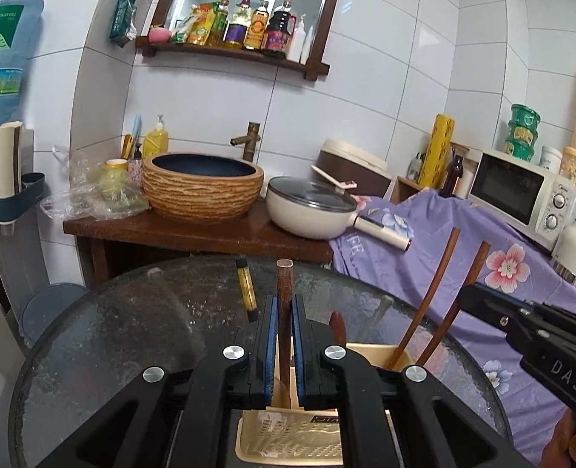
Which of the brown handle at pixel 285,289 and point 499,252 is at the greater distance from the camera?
point 499,252
